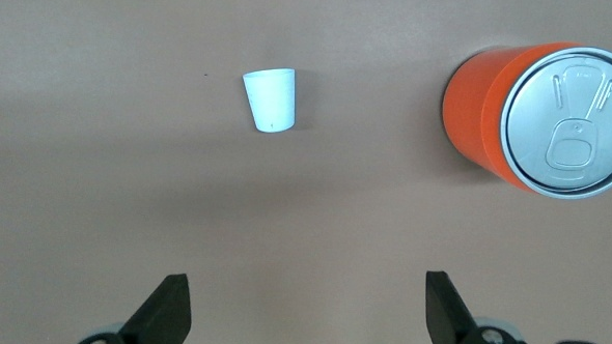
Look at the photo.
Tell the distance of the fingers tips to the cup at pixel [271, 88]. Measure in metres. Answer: 0.423 metres.
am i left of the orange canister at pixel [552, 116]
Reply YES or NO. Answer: YES.
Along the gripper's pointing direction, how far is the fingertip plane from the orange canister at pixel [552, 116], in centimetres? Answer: 26.7 centimetres.
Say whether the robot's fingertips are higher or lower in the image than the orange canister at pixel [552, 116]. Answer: Lower.
